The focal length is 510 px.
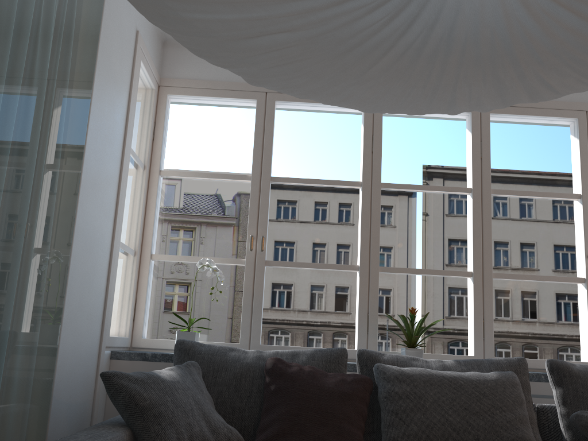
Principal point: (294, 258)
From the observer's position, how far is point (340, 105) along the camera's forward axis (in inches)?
53.4

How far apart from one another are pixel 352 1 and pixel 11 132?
1229 mm

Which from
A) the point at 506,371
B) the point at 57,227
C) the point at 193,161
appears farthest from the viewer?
the point at 193,161

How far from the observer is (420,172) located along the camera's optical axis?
89.2 ft

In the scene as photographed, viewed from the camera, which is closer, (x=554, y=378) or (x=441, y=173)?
(x=554, y=378)

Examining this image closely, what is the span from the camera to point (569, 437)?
2.24 m

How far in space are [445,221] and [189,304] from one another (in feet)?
100

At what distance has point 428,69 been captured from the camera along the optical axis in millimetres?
1050

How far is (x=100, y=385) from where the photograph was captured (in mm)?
2471

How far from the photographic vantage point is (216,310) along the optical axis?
59655 mm

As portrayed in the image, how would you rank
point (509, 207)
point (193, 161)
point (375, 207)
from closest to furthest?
point (375, 207) → point (193, 161) → point (509, 207)

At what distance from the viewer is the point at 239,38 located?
1008 millimetres

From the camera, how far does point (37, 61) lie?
1731mm

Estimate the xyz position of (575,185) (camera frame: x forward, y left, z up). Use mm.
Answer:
(30066, -16677, 4352)

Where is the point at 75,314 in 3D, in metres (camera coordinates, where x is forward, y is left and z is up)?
(2.16, 0.93, -0.24)

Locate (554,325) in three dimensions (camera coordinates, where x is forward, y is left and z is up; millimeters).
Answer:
(46726, -23963, -6182)

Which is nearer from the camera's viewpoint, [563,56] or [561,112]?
[563,56]

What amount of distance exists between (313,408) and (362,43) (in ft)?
4.98

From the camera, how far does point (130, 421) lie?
1835 mm

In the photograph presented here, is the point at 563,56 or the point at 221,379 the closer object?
the point at 563,56

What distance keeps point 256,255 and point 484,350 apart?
1.46 m

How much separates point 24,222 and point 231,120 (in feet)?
96.5

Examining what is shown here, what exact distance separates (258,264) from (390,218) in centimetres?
5550
